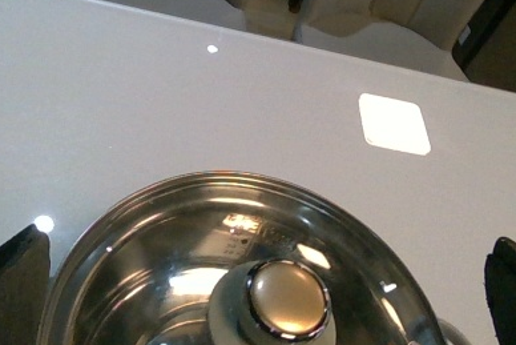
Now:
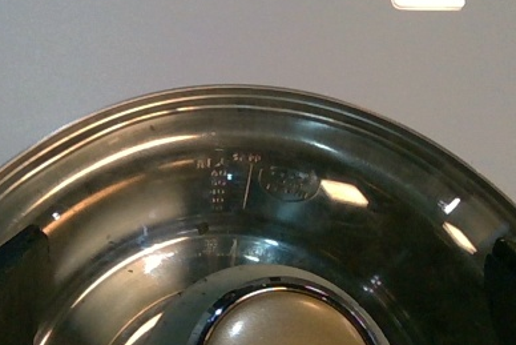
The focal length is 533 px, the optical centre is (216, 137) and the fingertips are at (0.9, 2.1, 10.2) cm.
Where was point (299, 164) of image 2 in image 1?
[286, 233]
